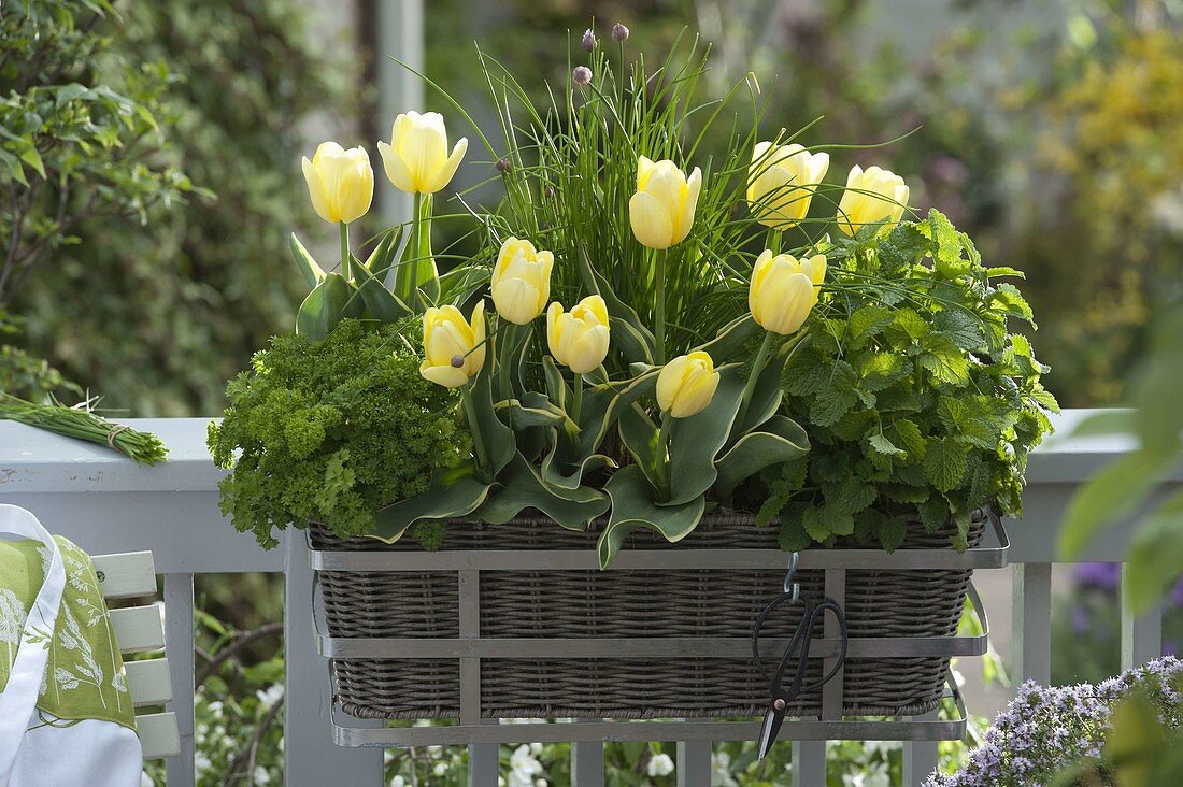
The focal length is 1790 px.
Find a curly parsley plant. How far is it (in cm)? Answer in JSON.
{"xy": [331, 431], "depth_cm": 144.5}
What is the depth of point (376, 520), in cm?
146.5
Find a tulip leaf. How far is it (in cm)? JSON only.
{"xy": [702, 441], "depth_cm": 144.7}
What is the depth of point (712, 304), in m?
1.554
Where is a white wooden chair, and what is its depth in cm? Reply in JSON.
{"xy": [141, 642], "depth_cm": 166.3}
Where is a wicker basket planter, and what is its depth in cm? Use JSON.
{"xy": [623, 621], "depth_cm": 152.3}
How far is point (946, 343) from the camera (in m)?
1.449
